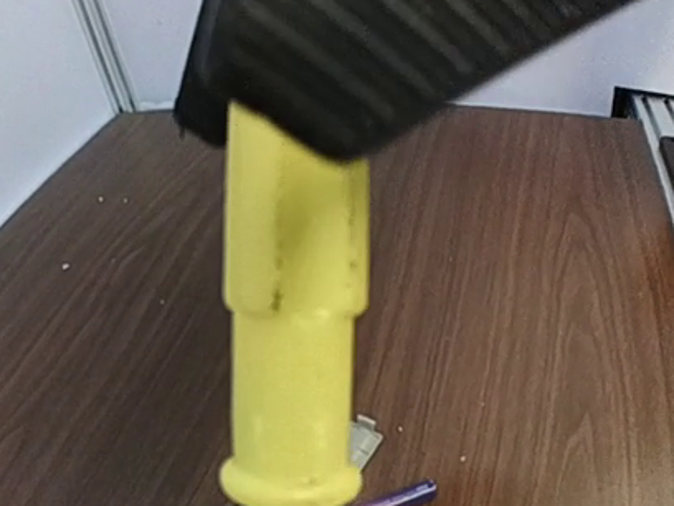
The surface at column 70, row 346 and the surface at column 324, row 176: distance? No need to be exact. Answer in a sentence.
Answer: The vector from the surface at column 70, row 346 to the surface at column 324, row 176 has a length of 41 centimeters.
What's the range from the camera to the surface at column 324, row 176? No need to be exact. Answer in a sentence.
Answer: In camera coordinates, the surface at column 324, row 176 has a depth of 7 centimeters.
Tell me the distance from the viewpoint to the surface at column 322, row 166. No need to be exact. Answer in a sentence.
Answer: The surface at column 322, row 166 appears at a camera distance of 7 centimeters.
Tell me the distance between the surface at column 78, row 348 and the surface at column 42, row 48. No need to be exact. Answer in a sentence.
Answer: As the crow flies, the surface at column 78, row 348 to the surface at column 42, row 48 is 47 centimeters.
Need depth of the surface at column 633, row 80 from the camera. No need to be exact. Answer in a sentence.
Answer: From where the picture was taken, the surface at column 633, row 80 is about 60 centimeters away.
What's the camera depth reading for the surface at column 425, row 265? No need to be exact. Answer in a sentence.
Answer: Looking through the camera, the surface at column 425, row 265 is about 42 centimeters away.
The surface at column 425, row 265 from the surface at column 633, row 80, distance? No need to be exact. Answer in a sentence.
Answer: The surface at column 633, row 80 lies at a distance from the surface at column 425, row 265 of about 41 centimeters.
At what distance from the camera does the surface at column 42, row 48 appear? No need to be exact. Answer in a sentence.
Answer: In this image, the depth of the surface at column 42, row 48 is roughly 65 centimeters.
